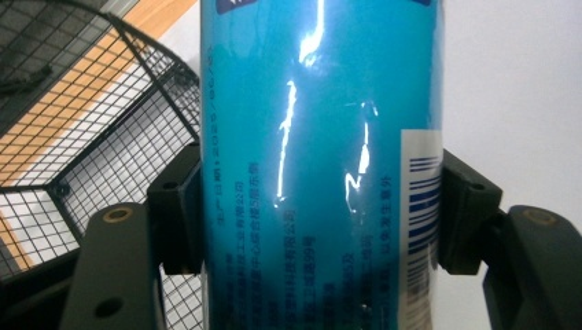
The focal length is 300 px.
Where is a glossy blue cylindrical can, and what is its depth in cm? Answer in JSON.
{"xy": [321, 149], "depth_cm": 6.2}
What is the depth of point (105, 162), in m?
0.30
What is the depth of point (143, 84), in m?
0.29
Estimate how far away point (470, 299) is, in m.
0.25
